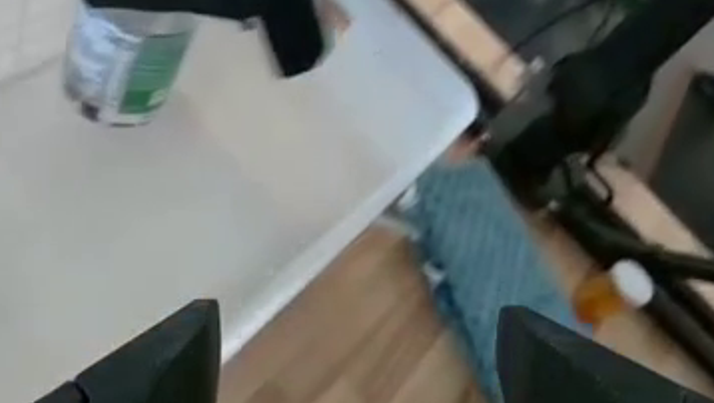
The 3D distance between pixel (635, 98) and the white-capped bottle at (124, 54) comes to 50.4 centimetres.
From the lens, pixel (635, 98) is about 65.5 centimetres away.
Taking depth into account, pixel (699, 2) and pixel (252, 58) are 38.1 centimetres apart.
